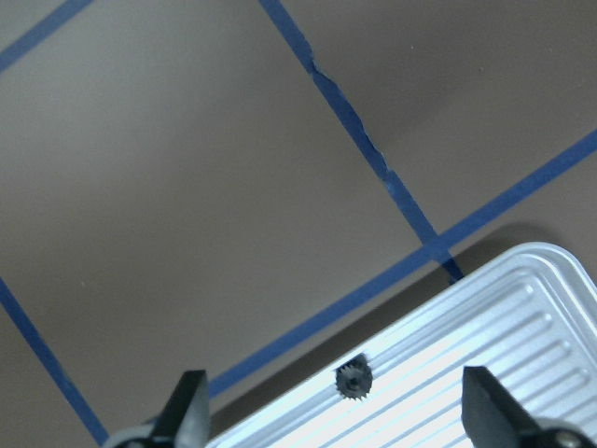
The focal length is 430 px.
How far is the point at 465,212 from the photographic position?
0.250 m

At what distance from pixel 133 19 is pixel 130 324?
18.5cm

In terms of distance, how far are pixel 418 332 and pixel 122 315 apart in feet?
0.593

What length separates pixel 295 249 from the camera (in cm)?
25.9

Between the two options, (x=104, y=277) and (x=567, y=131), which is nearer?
(x=567, y=131)

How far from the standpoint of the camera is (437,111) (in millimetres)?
247

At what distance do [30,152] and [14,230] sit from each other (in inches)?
1.97

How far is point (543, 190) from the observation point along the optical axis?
24.6 cm

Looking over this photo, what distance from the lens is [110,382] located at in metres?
0.274

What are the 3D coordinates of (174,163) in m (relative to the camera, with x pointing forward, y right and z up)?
(0.261, -0.076, 0.036)

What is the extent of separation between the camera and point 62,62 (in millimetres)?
263

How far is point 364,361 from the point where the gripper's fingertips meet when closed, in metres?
0.102

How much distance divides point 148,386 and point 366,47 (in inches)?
9.61

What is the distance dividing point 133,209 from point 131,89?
7.2 cm

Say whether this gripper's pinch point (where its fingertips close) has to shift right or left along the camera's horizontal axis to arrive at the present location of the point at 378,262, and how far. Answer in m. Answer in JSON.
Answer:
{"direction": "right", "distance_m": 0.034}

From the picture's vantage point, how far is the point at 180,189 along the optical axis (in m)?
0.262

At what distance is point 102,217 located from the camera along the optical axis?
0.877ft

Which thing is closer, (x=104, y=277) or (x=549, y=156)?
(x=549, y=156)

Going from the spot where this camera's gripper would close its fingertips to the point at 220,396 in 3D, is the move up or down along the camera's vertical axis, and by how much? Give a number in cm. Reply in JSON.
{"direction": "down", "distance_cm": 4.9}

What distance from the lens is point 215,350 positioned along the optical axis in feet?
0.877

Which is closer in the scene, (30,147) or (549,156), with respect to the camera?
(549,156)

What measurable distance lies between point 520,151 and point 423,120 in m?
0.058

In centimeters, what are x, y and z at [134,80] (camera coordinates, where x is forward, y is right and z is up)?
(26.0, -9.9, 8.6)

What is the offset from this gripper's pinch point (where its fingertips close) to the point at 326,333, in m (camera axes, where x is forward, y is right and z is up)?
(0.101, 0.004, -0.008)

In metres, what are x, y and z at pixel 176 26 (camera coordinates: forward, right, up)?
(0.255, -0.073, 0.116)
